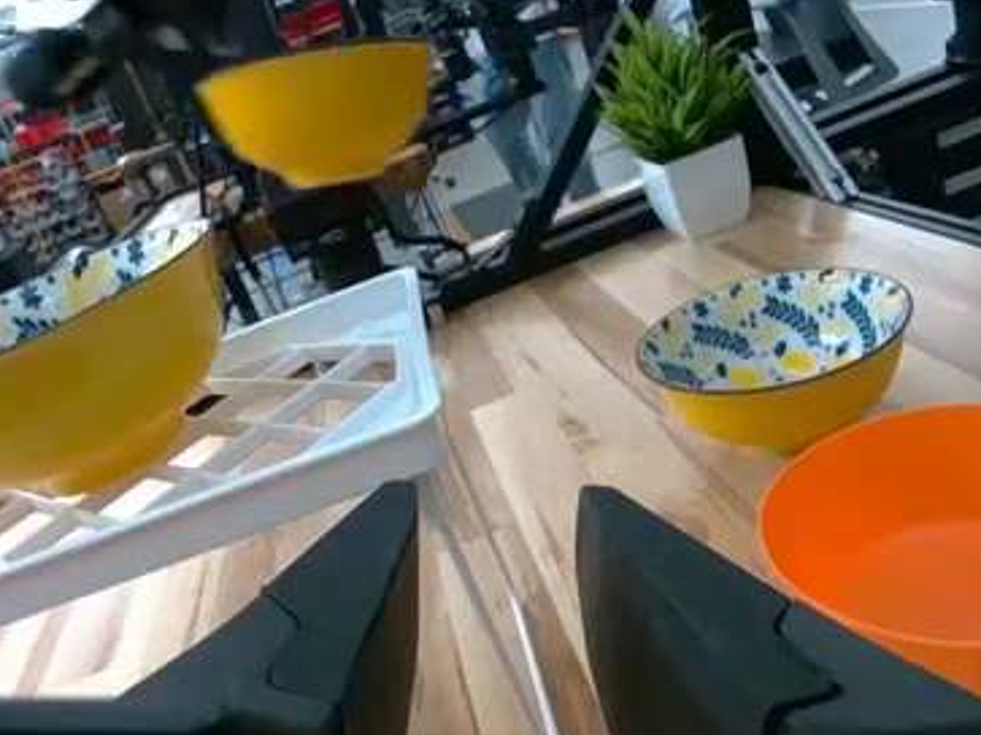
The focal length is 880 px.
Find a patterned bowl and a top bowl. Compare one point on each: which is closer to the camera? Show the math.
Patterned bowl: at (28, 398), depth ≈ 23.5 cm
Top bowl: at (314, 112), depth ≈ 41.8 cm
Comparison: 23.5 < 41.8
Closer: patterned bowl
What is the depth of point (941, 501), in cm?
32.2
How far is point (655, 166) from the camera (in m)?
0.71
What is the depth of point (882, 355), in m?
0.37
